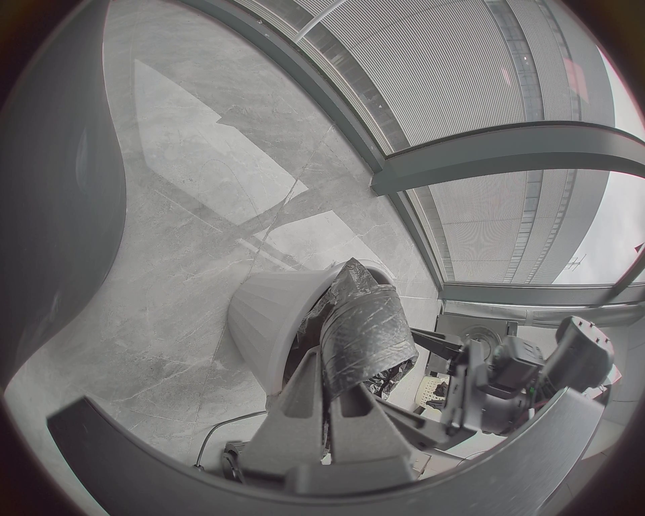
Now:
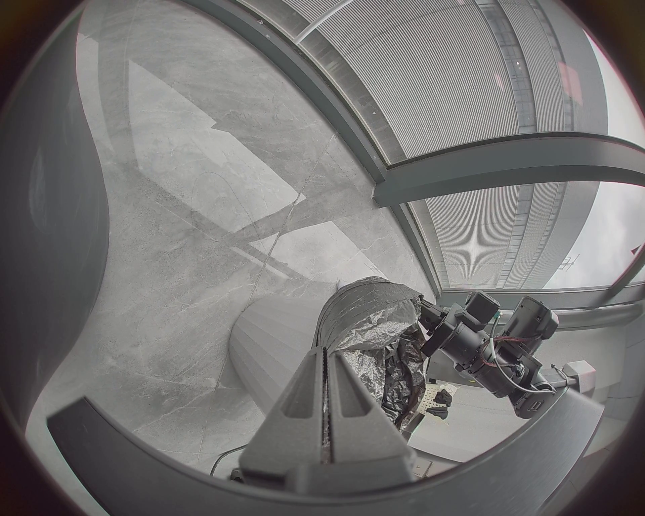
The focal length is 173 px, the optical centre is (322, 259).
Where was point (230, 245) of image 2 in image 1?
[232, 223]
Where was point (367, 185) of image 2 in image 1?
[365, 174]
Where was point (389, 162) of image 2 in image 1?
[388, 152]
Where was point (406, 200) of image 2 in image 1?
[404, 188]
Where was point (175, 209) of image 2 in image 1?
[184, 191]
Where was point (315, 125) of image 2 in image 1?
[313, 117]
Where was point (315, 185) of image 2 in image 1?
[312, 172]
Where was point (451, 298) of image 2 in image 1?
[454, 291]
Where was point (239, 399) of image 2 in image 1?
[235, 368]
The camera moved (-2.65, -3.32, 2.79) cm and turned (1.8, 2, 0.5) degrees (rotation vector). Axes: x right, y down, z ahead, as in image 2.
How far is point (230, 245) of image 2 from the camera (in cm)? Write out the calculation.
Same point in image 1: (232, 223)
Lens distortion: too large to triangulate
Depth by eye: about 27.0 cm
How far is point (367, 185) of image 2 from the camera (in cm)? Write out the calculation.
Same point in image 1: (365, 174)
Lens distortion: too large to triangulate
Depth by eye: about 60.1 cm
